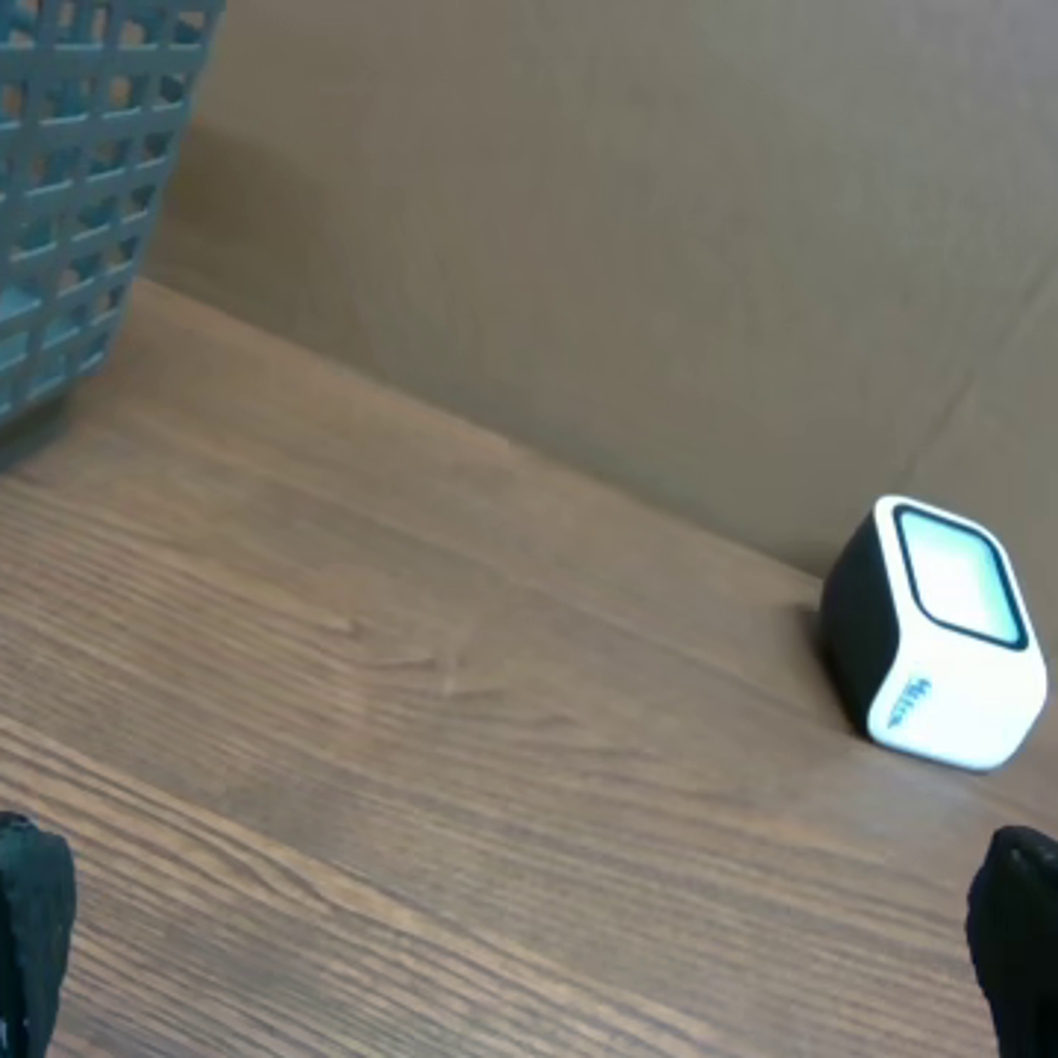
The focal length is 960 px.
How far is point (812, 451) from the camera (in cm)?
60.5
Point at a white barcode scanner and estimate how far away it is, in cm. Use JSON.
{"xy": [924, 630], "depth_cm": 46.8}
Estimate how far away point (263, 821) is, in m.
0.305
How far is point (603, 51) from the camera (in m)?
0.539
